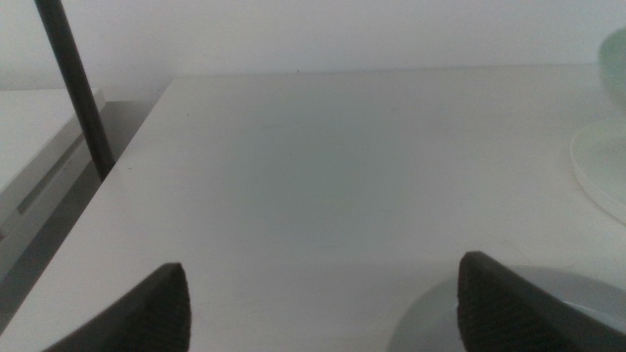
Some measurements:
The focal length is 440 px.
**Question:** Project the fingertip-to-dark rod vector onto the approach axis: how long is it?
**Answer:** 305 mm.

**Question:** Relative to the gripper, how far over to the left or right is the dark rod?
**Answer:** Left by 215 mm.

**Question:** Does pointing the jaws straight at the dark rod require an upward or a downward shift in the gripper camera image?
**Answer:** Up.

